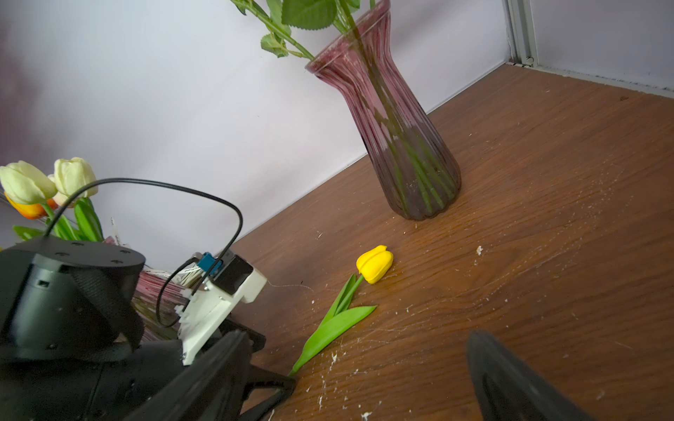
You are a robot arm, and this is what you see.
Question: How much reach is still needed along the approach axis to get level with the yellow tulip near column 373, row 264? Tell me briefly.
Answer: That'd be 16.9 cm.

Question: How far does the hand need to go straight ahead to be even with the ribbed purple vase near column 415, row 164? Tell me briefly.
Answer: 20.4 cm or so.

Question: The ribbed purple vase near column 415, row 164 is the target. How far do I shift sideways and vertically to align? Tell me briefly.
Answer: Adjust 7.7 cm to the right and 1.1 cm up.

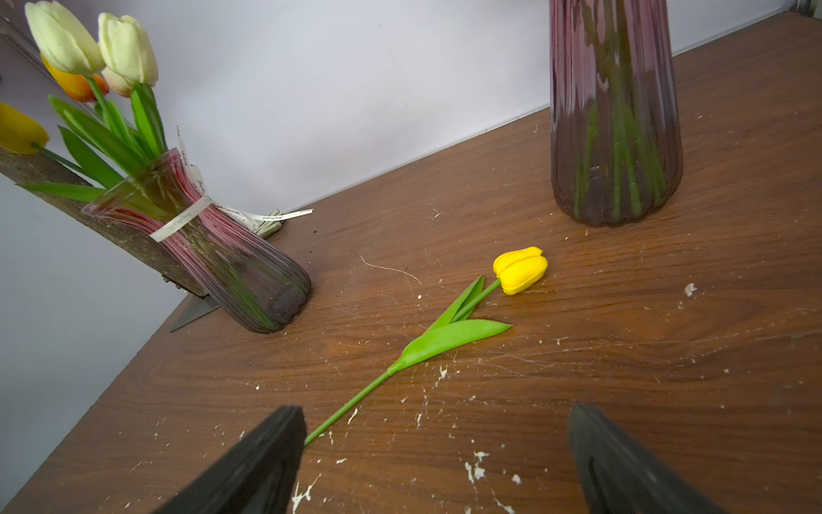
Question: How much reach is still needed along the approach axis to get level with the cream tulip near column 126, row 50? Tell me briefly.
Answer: That'd be 23.8 cm.

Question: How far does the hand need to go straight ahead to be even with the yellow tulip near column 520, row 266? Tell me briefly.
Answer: 15.7 cm or so.

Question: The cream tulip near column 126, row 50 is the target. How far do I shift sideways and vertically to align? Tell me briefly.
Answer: Adjust 26.4 cm to the left and 12.7 cm up.

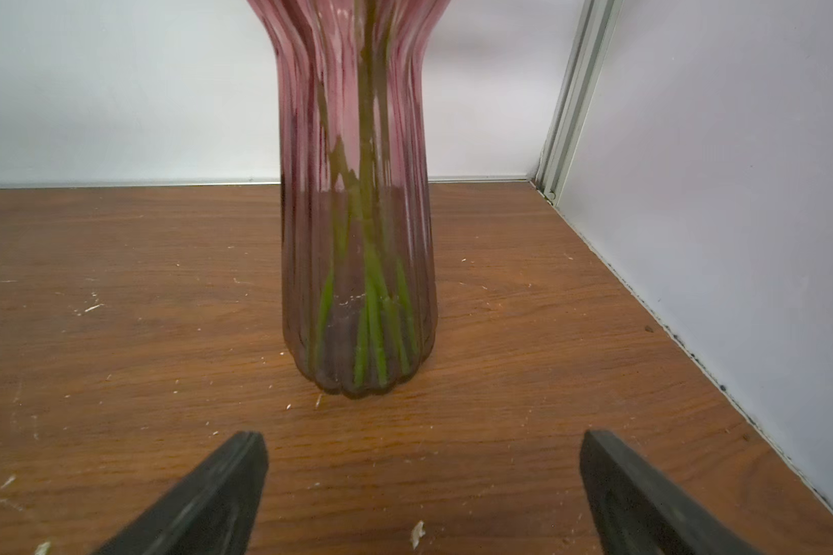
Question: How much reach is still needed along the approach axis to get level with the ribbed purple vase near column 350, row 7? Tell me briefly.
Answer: That'd be 7.1 cm.

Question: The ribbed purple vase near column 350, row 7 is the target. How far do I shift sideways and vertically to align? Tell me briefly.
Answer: Adjust 2.0 cm to the left and 10.6 cm up.

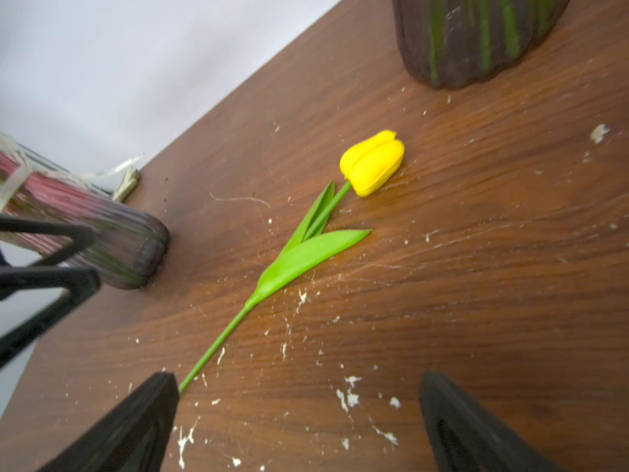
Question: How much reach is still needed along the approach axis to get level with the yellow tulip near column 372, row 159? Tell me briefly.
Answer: That'd be 13.4 cm.

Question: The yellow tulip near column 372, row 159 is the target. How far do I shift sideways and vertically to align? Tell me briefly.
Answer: Adjust 6.2 cm to the right and 4.9 cm up.

